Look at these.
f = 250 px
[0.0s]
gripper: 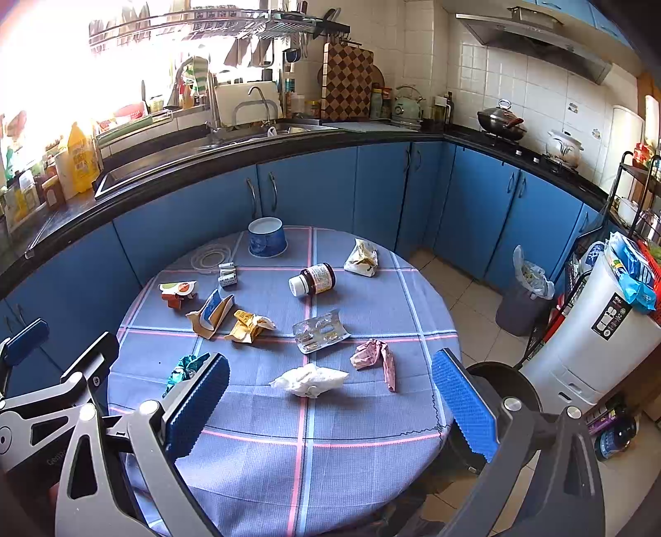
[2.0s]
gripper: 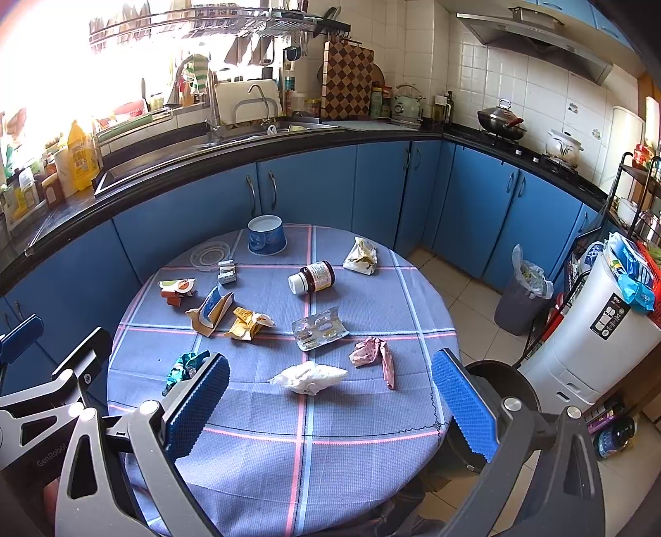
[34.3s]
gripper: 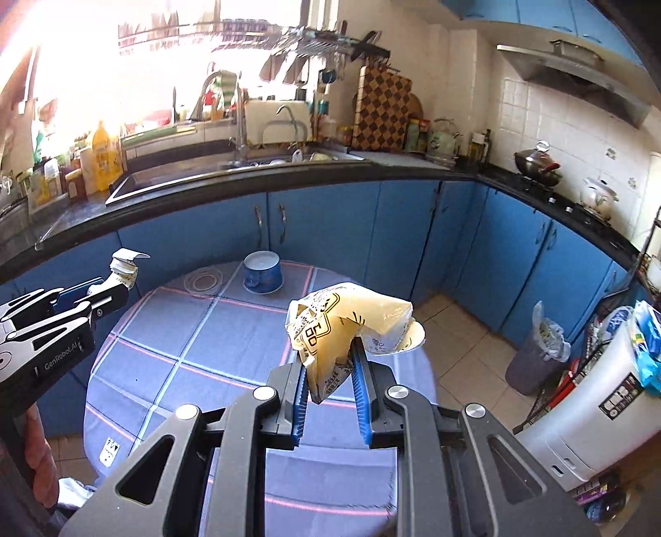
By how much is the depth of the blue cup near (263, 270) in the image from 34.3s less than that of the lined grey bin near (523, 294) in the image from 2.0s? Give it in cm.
47.4 cm
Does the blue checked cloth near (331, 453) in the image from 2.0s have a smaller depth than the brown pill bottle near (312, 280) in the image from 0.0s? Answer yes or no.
yes
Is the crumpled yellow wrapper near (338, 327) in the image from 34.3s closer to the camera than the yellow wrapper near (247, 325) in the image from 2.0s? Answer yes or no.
yes
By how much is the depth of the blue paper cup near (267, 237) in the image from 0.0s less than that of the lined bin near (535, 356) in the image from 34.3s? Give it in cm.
33.1 cm
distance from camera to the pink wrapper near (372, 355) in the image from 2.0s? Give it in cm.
32.5 cm
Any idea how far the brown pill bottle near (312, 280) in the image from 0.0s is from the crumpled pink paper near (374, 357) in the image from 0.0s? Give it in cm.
15.3 cm
